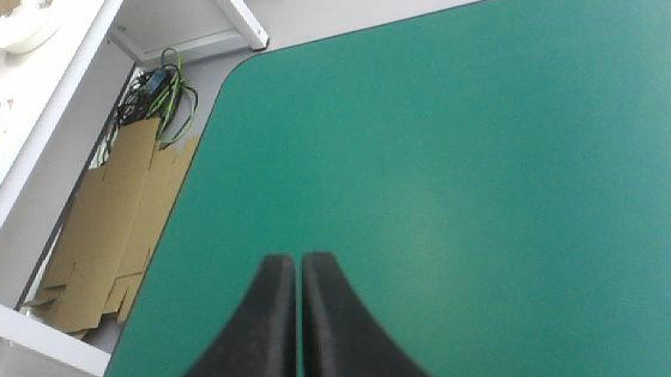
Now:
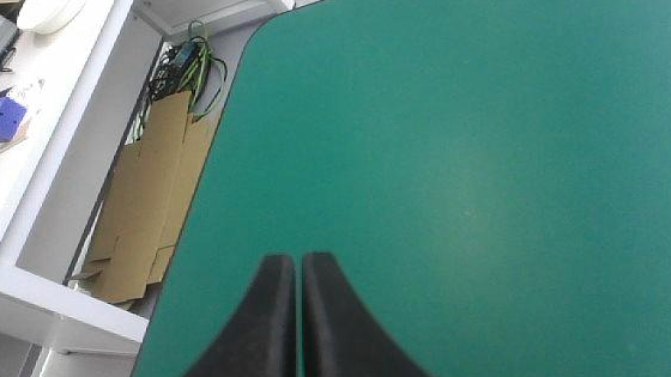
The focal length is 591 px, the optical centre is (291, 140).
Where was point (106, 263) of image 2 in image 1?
[60, 291]
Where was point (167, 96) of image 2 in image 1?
[135, 122]
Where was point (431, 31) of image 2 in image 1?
[403, 78]
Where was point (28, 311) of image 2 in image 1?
out of view
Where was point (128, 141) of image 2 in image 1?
[92, 166]
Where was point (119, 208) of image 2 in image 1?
[79, 233]
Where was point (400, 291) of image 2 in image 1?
hidden
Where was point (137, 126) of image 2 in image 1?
[102, 150]
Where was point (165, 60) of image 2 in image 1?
[136, 85]
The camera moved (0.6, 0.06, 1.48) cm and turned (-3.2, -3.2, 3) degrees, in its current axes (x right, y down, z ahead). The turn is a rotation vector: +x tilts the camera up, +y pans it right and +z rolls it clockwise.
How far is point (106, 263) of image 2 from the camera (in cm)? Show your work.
Match in image 1: (60, 291)
Lens distortion: small
Corrected for the turn = (60, 291) rotated by (3.2, 3.2, -3) degrees = (107, 264)
Parallax in x = 107 - 106 = 1 px, too small to triangulate
Depth by eye ≈ 170.8 cm
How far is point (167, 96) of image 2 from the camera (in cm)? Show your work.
Match in image 1: (135, 122)
Lens distortion: small
Corrected for the turn = (135, 122) rotated by (3.2, 3.2, -3) degrees = (168, 97)
Parallax in x = 168 - 167 = 1 px, too small to triangulate
Depth by eye ≈ 202.2 cm
